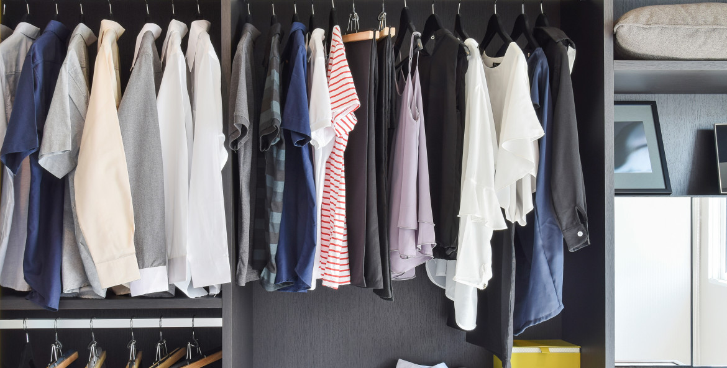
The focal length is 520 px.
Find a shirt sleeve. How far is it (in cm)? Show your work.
Pixel: (207, 175)
Edge pixels: (205, 34), (207, 285)
Span in pixels = √((207 - 205)² + (285 - 34)²) = 251 px
Physical span ≈ 66.3 cm
Depth = focal length × physical span / span in pixels = 520 × 66.3 / 251 = 137.4 cm
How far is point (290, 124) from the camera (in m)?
1.342
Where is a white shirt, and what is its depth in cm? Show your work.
Pixel: (473, 200)
Edge pixels: (464, 328), (475, 41)
Span in pixels = √((475 - 464)² + (328 - 41)²) = 287 px
Physical span ≈ 78.5 cm
Depth = focal length × physical span / span in pixels = 520 × 78.5 / 287 = 142.2 cm
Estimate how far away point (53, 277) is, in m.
1.362
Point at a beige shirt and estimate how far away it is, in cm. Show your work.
Pixel: (105, 172)
Edge pixels: (101, 22), (110, 285)
Span in pixels = √((110 - 101)² + (285 - 22)²) = 263 px
Physical span ≈ 65.8 cm
Depth = focal length × physical span / span in pixels = 520 × 65.8 / 263 = 130.1 cm
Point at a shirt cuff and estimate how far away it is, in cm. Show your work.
Pixel: (118, 272)
Edge pixels: (98, 277), (138, 265)
Span in pixels = √((138 - 98)² + (277 - 265)²) = 42 px
Physical span ≈ 10.3 cm
Depth = focal length × physical span / span in pixels = 520 × 10.3 / 42 = 127.5 cm
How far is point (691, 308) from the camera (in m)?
1.699
